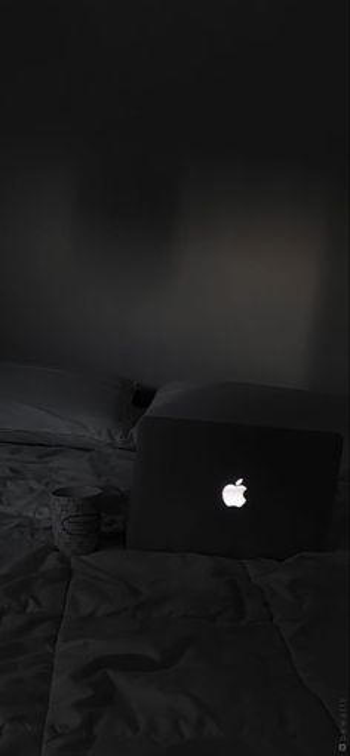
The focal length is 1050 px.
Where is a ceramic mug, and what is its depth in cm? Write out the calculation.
Position in the image: (76, 519)
Edge pixels: (76, 486), (76, 553)
Size in pixels = 553 - 486 = 67 px
Real size ≈ 10.3 cm
Depth = focal length * real size / size in pixels = 1050 * 10.3 / 67 = 161.4 cm
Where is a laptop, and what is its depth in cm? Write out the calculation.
Position in the image: (232, 488)
Edge pixels: (132, 488), (334, 488)
Size in pixels = 334 - 132 = 202 px
Real size ≈ 30.9 cm
Depth = focal length * real size / size in pixels = 1050 * 30.9 / 202 = 160.6 cm
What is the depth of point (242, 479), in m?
1.60
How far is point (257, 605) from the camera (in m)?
1.52
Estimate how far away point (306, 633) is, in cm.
142.4
